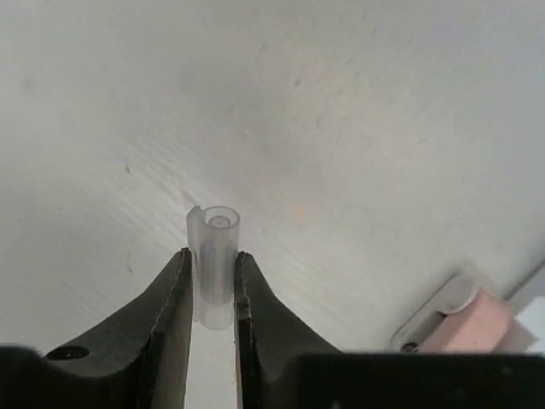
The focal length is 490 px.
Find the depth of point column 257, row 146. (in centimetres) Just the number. 25.4
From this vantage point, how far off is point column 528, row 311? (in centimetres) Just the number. 26.7
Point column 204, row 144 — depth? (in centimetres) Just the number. 25.2
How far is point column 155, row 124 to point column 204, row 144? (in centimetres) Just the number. 2.8
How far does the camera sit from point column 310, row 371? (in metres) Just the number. 0.036
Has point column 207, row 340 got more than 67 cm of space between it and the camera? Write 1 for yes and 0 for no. 0
